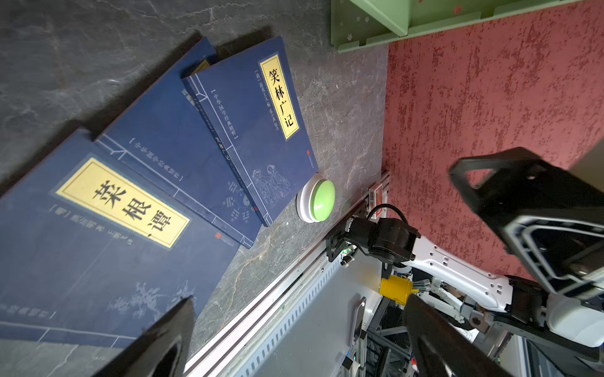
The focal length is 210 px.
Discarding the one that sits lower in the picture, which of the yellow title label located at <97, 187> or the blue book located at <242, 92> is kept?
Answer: The blue book.
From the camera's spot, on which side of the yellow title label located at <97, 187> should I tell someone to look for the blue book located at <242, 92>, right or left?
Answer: Right.
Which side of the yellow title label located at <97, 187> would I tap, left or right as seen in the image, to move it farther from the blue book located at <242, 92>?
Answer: Right.
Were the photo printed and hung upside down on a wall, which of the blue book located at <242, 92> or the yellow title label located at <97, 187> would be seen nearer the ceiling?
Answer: The yellow title label.
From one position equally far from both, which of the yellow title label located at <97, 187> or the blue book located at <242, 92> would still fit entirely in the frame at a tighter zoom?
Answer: The yellow title label.
